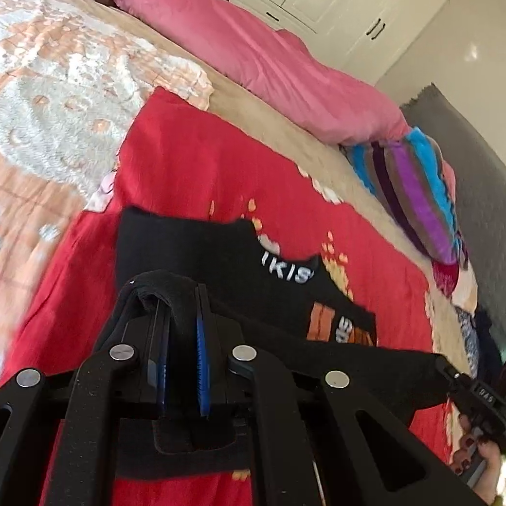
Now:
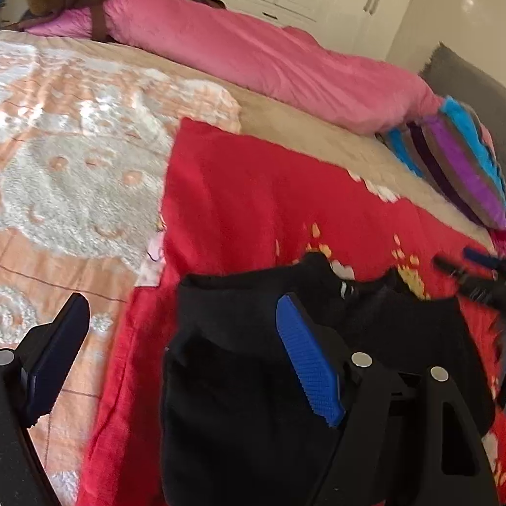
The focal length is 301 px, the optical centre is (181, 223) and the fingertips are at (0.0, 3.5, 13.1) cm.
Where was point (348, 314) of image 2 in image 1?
[270, 280]
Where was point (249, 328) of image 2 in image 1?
[174, 261]
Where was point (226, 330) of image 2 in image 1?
[151, 252]
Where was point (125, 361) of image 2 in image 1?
[63, 264]
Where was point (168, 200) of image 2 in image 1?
[126, 148]
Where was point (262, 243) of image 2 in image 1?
[199, 200]
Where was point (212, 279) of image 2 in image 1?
[149, 214]
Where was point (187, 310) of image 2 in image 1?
[123, 233]
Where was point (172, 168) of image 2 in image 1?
[137, 125]
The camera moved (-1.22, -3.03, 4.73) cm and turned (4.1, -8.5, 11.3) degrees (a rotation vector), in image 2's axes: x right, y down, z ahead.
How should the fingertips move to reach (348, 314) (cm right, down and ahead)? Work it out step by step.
In image 1: (270, 280)
Lens distortion: too large to triangulate
Estimated depth ~ 25.5 cm
Right of the camera ~ 16.5 cm
Down from the camera ~ 9.1 cm
Offset = (right, down, depth) - fingertips = (16.5, 9.1, 25.5) - (0.0, 3.5, 13.1) = (16.5, 5.6, 12.4) cm
Would the fingertips close on that exact spot? no
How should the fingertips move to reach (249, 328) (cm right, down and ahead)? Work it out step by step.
In image 1: (174, 261)
Lens distortion: too large to triangulate
Estimated depth ~ 19.0 cm
Right of the camera ~ 4.6 cm
Down from the camera ~ 7.1 cm
Offset = (right, down, depth) - fingertips = (4.6, 7.1, 19.0) - (0.0, 3.5, 13.1) = (4.6, 3.6, 5.9) cm
Would the fingertips close on that exact spot? no
